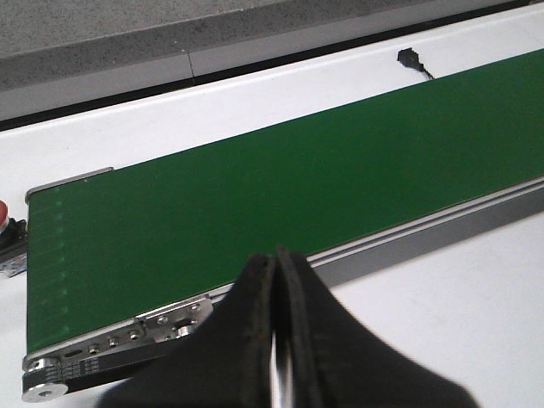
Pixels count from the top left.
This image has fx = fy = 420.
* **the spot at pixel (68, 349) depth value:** 0.30 m
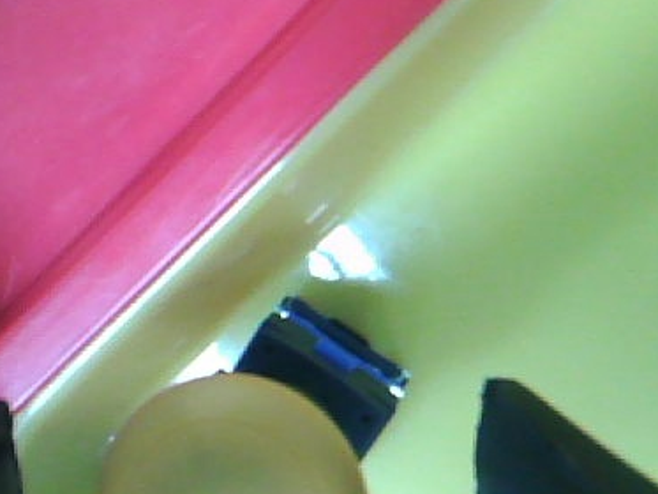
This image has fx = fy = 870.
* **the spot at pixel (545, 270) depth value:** 0.19 m
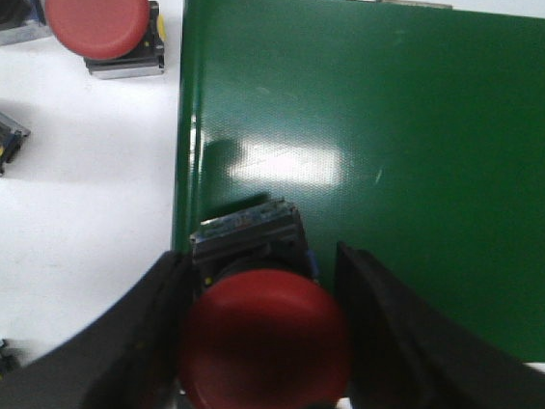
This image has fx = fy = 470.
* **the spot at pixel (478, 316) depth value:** 0.21 m
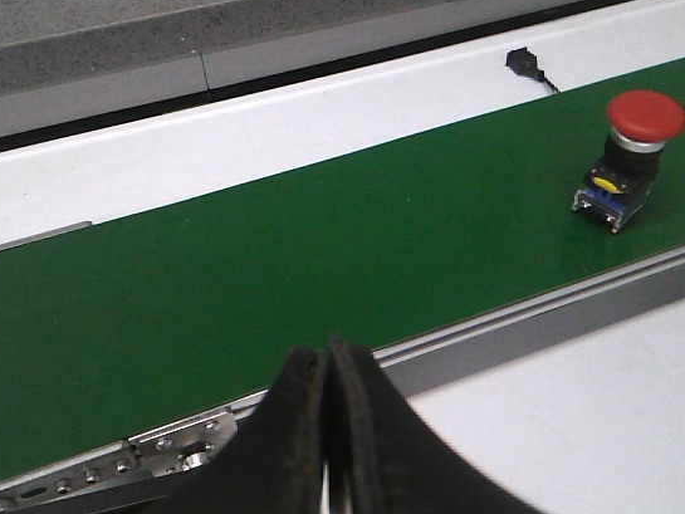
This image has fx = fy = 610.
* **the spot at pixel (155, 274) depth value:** 0.36 m
